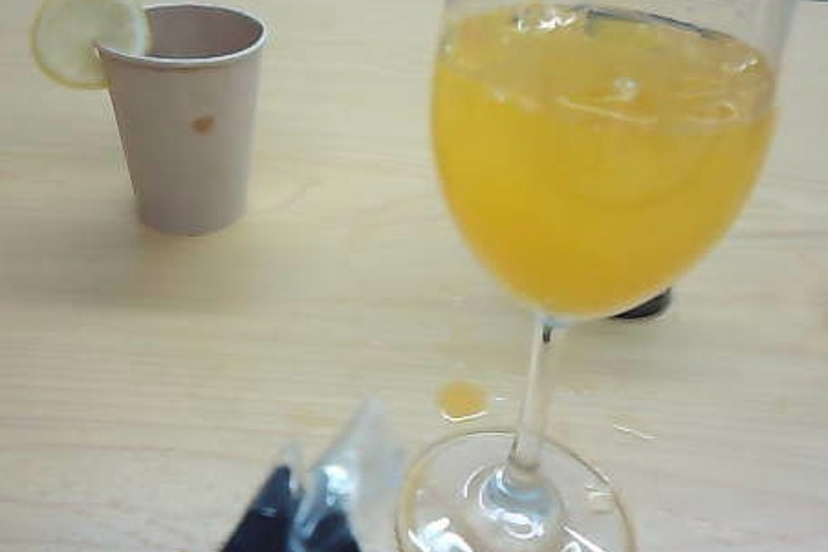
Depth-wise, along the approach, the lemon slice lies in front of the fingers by 269 millimeters.
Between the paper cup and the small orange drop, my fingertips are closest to the small orange drop.
